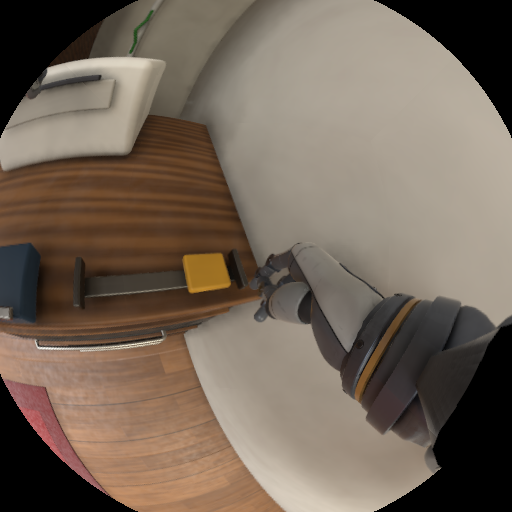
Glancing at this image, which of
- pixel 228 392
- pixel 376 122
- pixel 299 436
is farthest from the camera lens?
pixel 228 392

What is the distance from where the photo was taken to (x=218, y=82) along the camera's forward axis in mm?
460

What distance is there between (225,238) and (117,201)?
210mm

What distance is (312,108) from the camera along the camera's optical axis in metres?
0.18

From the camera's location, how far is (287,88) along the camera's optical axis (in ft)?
0.68

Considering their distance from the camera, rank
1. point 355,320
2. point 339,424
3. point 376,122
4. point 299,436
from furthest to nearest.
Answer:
point 299,436
point 339,424
point 376,122
point 355,320

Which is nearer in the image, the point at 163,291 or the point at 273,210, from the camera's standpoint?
the point at 163,291

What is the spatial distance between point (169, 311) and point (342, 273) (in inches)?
7.84

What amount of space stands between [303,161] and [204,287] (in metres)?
0.22

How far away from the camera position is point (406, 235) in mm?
120

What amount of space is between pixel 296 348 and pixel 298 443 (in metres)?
0.31

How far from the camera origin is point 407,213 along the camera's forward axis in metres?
0.12

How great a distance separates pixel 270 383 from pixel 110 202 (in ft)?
1.53

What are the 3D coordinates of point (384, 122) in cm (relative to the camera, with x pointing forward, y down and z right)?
(11.0, -15.2, 14.7)

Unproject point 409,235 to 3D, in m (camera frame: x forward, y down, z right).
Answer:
(0.117, -0.020, 0.150)

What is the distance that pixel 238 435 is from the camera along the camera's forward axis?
501 millimetres

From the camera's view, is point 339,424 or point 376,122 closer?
point 376,122

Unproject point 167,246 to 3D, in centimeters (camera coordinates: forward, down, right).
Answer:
(23.1, -1.4, -13.3)

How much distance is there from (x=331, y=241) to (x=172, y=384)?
3.808 ft

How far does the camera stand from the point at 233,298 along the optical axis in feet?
0.82

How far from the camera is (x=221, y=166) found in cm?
41.1

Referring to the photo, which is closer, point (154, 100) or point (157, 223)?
point (157, 223)

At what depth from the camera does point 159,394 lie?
66.9 centimetres
